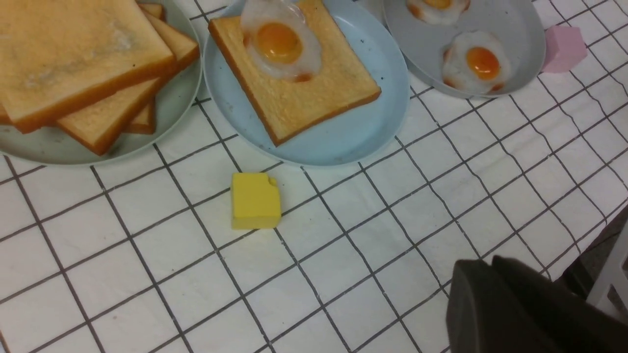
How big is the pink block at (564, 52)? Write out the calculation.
Real size ≈ 4.7 cm
Endpoints: (563, 72), (567, 26)
Size in the image = √((567 - 563)² + (72 - 26)²) = 46 px
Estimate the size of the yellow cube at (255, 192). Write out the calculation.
Real size ≈ 4.3 cm
Endpoints: (255, 174), (256, 228)
Size in the image = √((256 - 255)² + (228 - 174)²) = 54 px
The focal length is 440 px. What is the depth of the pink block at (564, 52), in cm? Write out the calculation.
Distance from the camera = focal length · real size / size in the image = 440 · 4.7 / 46 = 45.0 cm
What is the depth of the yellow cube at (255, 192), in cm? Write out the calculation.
Distance from the camera = focal length · real size / size in the image = 440 · 4.3 / 54 = 35.0 cm
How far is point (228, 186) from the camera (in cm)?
35.8
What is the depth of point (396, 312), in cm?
35.5
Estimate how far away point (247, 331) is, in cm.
32.4
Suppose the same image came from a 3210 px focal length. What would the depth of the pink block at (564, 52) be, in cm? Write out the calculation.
Distance from the camera = focal length · real size / size in the image = 3210 · 4.7 / 46 = 328.0 cm
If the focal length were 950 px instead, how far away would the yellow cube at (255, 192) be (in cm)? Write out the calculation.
Distance from the camera = focal length · real size / size in the image = 950 · 4.3 / 54 = 75.6 cm
